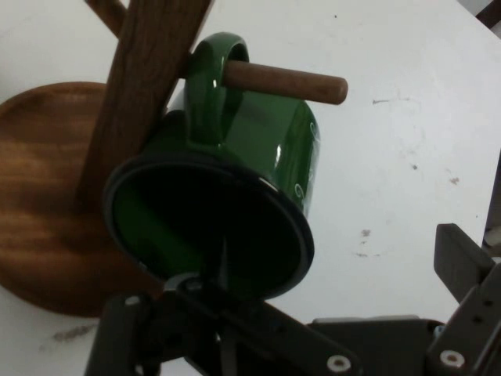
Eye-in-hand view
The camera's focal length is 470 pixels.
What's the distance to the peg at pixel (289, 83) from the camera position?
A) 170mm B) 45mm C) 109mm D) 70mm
A
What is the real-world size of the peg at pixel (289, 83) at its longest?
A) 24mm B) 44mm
B
